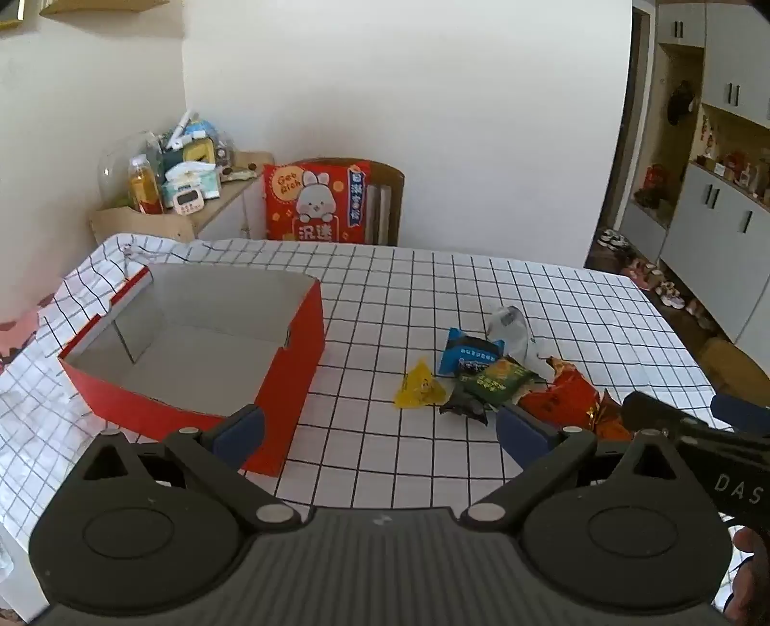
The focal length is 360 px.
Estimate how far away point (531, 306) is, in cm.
56.1
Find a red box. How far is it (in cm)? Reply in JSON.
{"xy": [193, 342], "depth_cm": 46.5}
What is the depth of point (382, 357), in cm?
46.3
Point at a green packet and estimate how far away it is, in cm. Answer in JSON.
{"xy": [493, 385], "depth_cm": 36.8}
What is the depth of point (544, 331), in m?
0.514
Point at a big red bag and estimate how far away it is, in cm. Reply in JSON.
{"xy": [311, 201], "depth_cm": 108.5}
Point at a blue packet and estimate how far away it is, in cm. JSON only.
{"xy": [469, 355], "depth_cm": 42.2}
